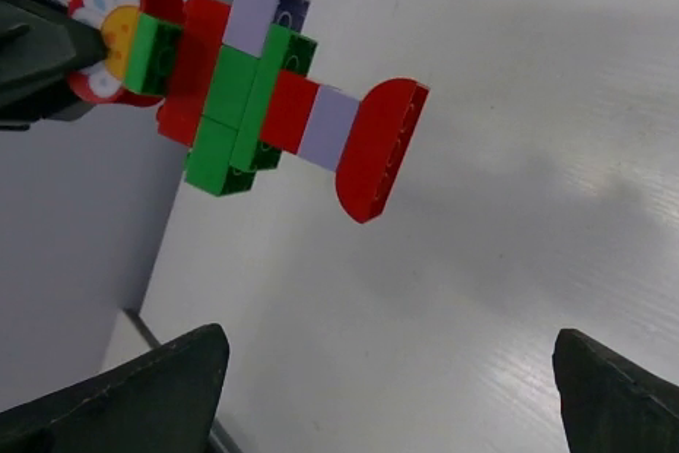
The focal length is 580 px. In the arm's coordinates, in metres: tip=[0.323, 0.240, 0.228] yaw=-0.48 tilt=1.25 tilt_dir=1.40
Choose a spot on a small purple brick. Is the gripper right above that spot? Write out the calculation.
Small purple brick: at (333, 110)
Where the gripper would land: (676, 376)
Gap right in the image ≈ -0.063 m
Gap up in the image ≈ 0.103 m
Image right, in the arm's axes = (cos(yaw), sin(yaw)) = (cos(-0.48), sin(-0.48)) = (0.887, -0.462)
Image up, in the arm's axes = (-sin(yaw), cos(yaw)) = (0.462, 0.887)
Move = gap right · image right + gap up · image up = -0.063 · (0.887, -0.462) + 0.103 · (0.462, 0.887) = (-0.008, 0.120) m
Target = tip + move = (0.323, 0.240) + (-0.008, 0.120) = (0.315, 0.360) m
Distance to move = √((-0.008)² + 0.120²) = 0.120 m
Lined up (within 0.02 m)? 0.120 ≥ 0.02, so no
